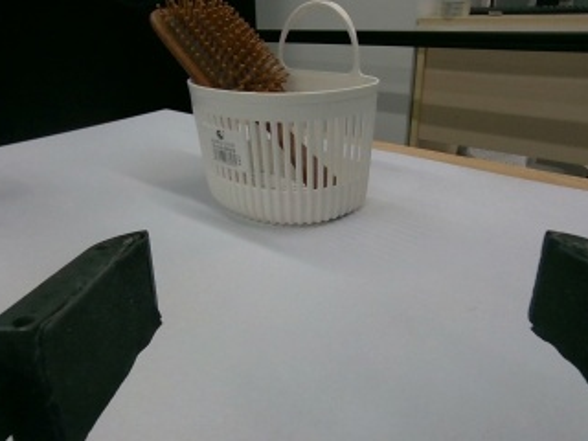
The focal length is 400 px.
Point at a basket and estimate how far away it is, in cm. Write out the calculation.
Location: (285, 151)
Endpoints: (199, 135), (377, 99)
Size in pixels = sqrt((377 - 199)^2 + (135 - 99)^2) = 182 px
Physical size: about 13.8 cm
Distance from the camera = focal length * physical size / size in pixels = 400 * 13.8 / 182 = 30.3 cm
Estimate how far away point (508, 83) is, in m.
1.273
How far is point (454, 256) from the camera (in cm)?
26.9
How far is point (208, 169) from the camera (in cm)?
32.9
